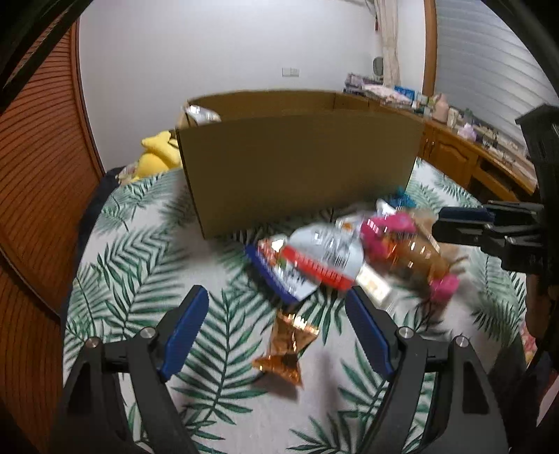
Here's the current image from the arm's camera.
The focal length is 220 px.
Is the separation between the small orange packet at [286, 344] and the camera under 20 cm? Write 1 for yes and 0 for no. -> 1
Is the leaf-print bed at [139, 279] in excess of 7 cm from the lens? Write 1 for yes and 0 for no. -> 1
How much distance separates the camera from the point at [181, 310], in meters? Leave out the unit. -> 0.087
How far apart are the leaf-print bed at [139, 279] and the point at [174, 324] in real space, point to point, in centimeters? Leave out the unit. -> 14.1
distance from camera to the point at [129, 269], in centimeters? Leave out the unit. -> 18.6
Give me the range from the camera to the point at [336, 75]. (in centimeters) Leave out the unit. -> 171.5
